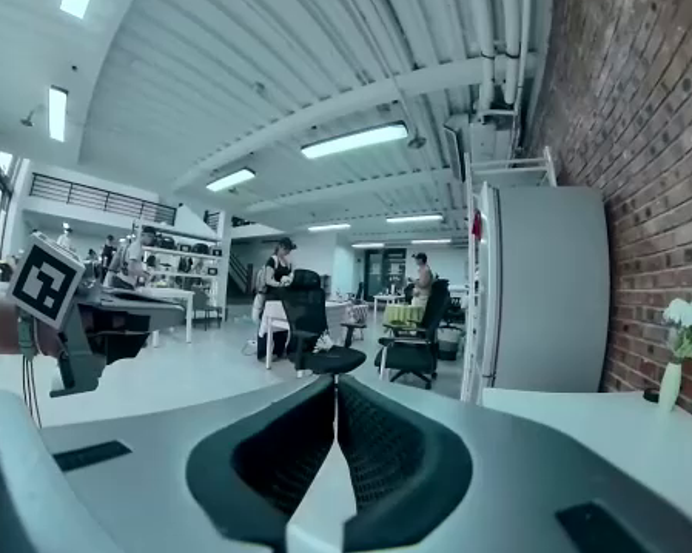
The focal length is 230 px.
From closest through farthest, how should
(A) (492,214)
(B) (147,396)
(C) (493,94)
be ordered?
1. (A) (492,214)
2. (C) (493,94)
3. (B) (147,396)

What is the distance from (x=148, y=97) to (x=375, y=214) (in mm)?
4342

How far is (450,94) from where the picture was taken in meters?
1.806

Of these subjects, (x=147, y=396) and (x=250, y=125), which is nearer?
(x=147, y=396)

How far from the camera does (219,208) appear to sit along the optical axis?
177.30 inches

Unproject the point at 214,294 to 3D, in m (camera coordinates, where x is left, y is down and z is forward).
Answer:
(2.649, 0.395, 4.339)

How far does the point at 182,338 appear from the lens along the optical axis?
10.748 ft

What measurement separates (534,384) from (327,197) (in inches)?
165.98

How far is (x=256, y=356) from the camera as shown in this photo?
9.400 ft

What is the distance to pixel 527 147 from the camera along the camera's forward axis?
174.5 centimetres

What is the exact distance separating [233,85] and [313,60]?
34.73 inches

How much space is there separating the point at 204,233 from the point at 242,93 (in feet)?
10.571

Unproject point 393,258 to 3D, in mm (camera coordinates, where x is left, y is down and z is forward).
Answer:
(-982, -377, 4722)

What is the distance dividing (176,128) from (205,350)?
3067mm

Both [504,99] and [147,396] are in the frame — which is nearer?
[504,99]

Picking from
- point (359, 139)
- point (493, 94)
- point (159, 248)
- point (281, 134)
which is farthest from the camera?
point (159, 248)

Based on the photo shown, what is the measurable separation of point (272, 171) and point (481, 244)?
12.034 ft

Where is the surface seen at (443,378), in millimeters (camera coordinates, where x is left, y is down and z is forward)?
(-1138, 1199, 2530)

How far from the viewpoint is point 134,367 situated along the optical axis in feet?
6.511

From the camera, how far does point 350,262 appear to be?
4953 mm

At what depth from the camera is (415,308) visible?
11.668 feet

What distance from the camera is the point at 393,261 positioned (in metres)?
4.720

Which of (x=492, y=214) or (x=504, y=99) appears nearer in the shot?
(x=492, y=214)
